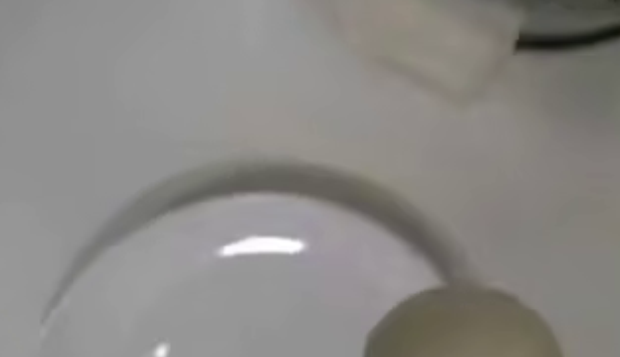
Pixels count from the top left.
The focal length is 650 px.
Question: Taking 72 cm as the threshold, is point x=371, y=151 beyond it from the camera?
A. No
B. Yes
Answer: A. No

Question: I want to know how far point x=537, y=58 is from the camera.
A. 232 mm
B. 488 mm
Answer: B. 488 mm

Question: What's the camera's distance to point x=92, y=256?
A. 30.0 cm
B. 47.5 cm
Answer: B. 47.5 cm

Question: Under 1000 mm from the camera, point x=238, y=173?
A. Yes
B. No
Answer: A. Yes

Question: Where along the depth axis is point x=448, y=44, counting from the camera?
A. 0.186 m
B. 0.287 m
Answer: B. 0.287 m

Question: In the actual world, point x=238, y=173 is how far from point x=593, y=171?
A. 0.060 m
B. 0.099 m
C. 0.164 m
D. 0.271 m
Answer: D. 0.271 m

